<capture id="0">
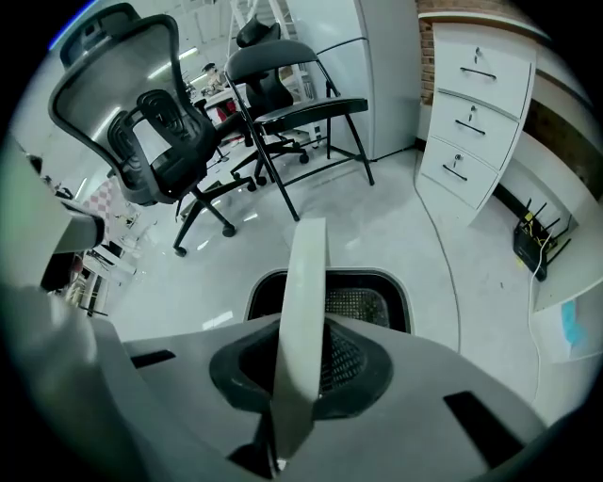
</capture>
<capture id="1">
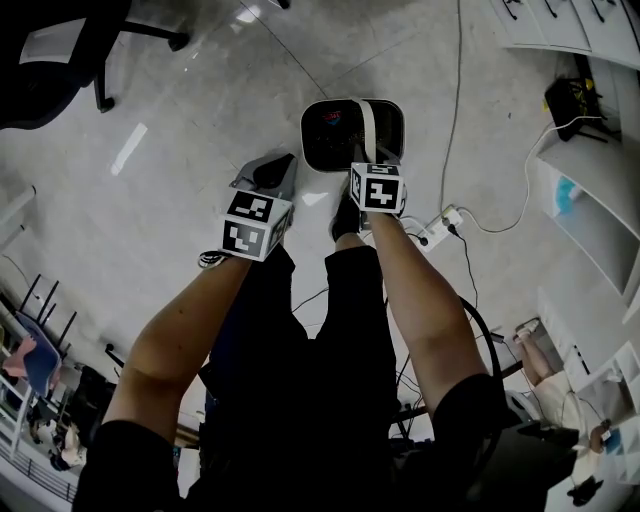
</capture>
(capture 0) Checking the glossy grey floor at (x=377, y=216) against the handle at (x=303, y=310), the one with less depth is the handle.
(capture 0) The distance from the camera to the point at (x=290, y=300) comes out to 3.7 inches.
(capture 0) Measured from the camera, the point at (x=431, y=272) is 14.9 inches away.
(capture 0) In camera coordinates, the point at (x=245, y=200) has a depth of 34.8 inches.
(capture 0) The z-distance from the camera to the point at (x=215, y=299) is 20.4 inches.
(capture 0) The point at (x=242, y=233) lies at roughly 27.5 inches from the camera.
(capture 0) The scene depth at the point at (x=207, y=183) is 55.1 inches.
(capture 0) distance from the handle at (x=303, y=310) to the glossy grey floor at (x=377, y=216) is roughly 23.1 inches
